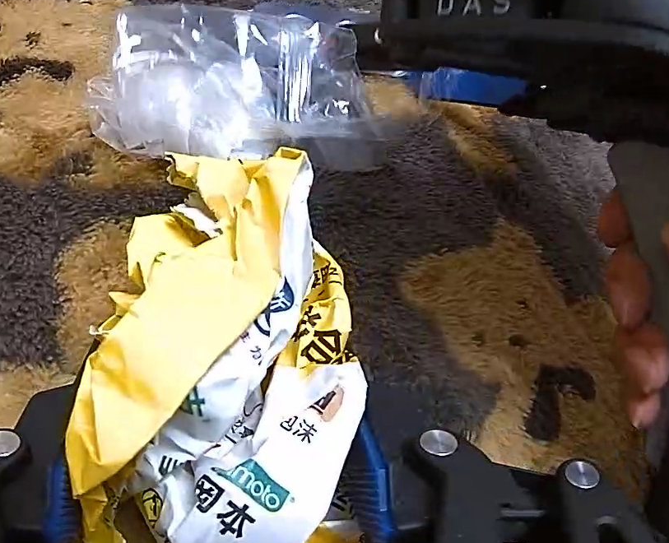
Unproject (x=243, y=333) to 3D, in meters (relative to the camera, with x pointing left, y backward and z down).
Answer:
(0.016, -0.088, 0.011)

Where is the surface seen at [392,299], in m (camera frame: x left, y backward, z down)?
(-0.018, -0.154, 0.009)

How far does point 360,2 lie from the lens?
0.272 metres

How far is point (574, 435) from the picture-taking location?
0.150 metres

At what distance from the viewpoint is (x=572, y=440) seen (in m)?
0.148

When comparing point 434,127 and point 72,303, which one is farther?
point 434,127

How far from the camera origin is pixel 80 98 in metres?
0.157

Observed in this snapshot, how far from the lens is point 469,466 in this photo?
79 millimetres

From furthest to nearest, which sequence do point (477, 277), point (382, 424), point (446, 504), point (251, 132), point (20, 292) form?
point (477, 277) > point (251, 132) > point (20, 292) > point (382, 424) > point (446, 504)

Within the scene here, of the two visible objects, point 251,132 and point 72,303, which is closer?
point 72,303

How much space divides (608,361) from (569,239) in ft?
0.188

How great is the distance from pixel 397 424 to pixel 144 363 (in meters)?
0.047

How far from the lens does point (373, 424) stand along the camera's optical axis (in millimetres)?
91

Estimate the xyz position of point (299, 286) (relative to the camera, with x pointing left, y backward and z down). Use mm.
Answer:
(7, -99, 3)

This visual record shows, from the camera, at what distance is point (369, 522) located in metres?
0.077

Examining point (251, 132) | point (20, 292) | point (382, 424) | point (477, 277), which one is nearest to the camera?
point (382, 424)

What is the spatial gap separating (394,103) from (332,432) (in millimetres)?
166

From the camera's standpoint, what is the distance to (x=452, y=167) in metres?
0.203

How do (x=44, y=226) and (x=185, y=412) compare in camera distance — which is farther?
(x=44, y=226)

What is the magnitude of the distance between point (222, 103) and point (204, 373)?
8.2 cm

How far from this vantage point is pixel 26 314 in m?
0.111

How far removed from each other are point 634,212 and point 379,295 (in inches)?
3.12

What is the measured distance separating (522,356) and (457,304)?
0.029 metres
